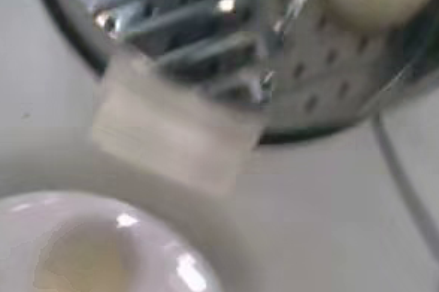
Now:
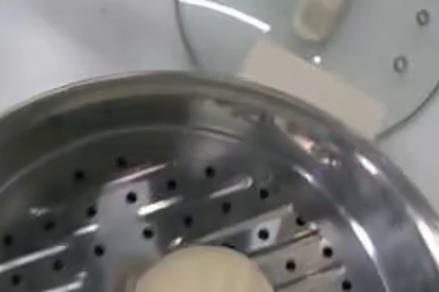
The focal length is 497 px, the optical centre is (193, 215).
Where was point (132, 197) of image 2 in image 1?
out of view
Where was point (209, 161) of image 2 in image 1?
out of view
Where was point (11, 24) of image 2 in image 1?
out of view
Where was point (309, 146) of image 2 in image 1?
out of view
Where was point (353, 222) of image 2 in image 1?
out of view
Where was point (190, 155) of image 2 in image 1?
out of view
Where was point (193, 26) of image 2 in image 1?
out of view
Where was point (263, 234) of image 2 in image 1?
out of view
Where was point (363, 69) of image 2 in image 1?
out of view
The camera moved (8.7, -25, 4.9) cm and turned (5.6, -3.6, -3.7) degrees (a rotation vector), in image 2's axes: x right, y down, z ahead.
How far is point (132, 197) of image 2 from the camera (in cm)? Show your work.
Match in image 1: out of view, so can't triangulate
Depth: about 29.1 cm
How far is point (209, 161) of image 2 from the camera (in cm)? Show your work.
Match in image 1: out of view, so can't triangulate
Depth: about 29.7 cm
